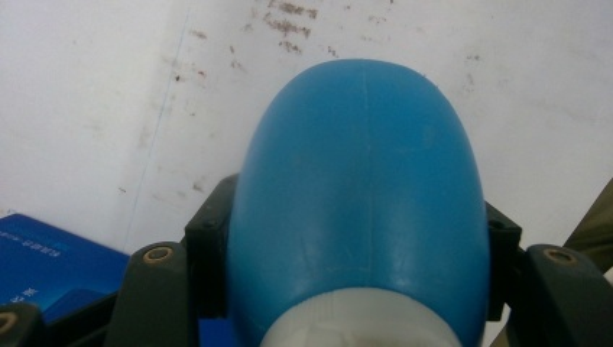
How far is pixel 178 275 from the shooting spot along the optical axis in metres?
0.065

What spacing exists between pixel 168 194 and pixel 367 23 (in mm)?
182

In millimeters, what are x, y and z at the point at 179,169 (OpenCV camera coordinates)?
(-92, -3, 227)

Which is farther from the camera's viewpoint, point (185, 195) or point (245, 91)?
point (185, 195)

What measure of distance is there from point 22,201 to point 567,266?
326 mm

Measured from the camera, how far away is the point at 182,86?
212 mm

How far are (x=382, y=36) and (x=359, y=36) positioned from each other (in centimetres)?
1.5

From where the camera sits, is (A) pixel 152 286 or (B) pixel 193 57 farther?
(B) pixel 193 57

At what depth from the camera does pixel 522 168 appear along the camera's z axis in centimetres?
21.7

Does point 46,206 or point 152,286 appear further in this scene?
point 46,206

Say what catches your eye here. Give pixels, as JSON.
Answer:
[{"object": "bottle", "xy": [362, 180]}]

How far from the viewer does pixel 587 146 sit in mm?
212

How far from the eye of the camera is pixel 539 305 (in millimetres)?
61

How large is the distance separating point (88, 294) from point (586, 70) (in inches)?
13.71

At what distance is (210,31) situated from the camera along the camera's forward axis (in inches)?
7.98

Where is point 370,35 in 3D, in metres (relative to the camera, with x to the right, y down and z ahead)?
(0.041, -0.088, 0.199)

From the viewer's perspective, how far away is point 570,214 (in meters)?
0.225

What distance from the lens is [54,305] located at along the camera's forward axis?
7.21 inches
